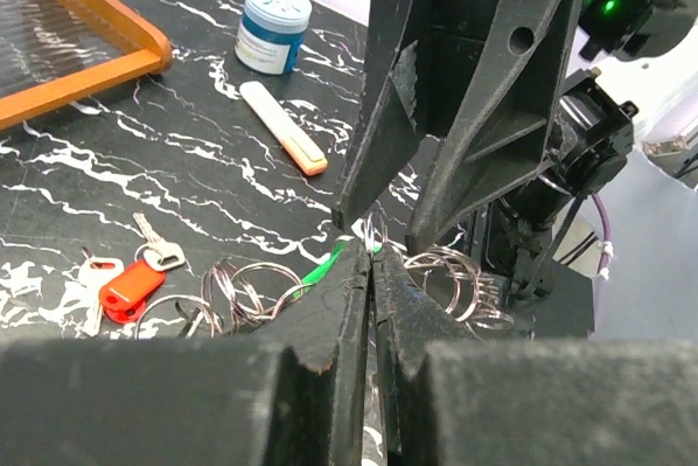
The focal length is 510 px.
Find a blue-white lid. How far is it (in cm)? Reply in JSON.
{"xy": [279, 7], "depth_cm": 48.8}
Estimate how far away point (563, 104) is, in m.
0.421
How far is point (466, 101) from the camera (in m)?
0.170
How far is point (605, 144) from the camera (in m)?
0.405
